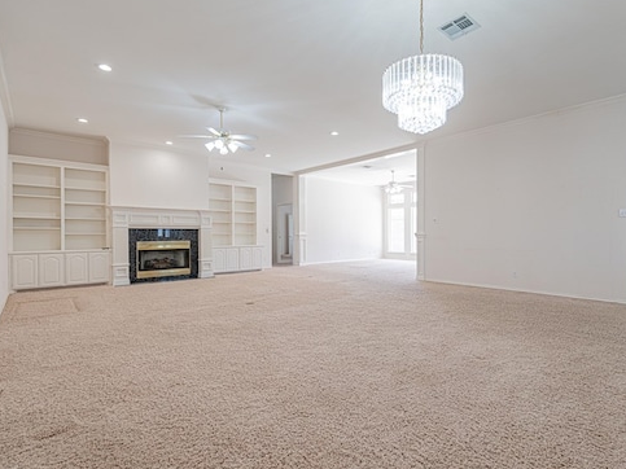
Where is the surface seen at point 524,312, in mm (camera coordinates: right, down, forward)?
(2679, 990, 4145)

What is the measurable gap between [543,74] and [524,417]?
13.4 feet

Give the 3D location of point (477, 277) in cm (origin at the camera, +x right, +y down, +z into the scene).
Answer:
(315, 83, 632)

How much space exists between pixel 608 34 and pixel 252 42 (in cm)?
353

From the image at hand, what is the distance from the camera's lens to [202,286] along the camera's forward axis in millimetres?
6816

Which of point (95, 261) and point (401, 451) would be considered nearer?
point (401, 451)

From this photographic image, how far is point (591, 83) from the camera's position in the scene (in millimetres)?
4213

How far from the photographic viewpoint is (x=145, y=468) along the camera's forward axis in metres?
1.52

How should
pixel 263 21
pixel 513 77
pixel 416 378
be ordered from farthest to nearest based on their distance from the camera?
1. pixel 513 77
2. pixel 263 21
3. pixel 416 378

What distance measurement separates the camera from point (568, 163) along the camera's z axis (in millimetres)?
5124

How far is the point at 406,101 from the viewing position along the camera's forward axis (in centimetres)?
281

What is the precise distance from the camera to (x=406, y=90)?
2.77 metres

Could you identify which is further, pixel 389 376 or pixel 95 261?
pixel 95 261

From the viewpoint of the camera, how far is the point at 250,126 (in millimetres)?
6360

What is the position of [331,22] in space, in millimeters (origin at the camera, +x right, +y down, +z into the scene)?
(181, -1939, 3165)

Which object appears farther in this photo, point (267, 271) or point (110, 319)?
point (267, 271)

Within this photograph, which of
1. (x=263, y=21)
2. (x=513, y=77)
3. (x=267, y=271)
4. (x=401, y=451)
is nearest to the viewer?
(x=401, y=451)

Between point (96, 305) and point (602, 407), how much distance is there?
227 inches

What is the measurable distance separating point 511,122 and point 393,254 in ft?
25.6

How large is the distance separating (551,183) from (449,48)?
324 centimetres

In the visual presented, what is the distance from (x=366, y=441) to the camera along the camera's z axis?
164 centimetres

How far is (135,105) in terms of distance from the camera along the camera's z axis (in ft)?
17.9

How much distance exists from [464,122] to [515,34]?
9.11ft
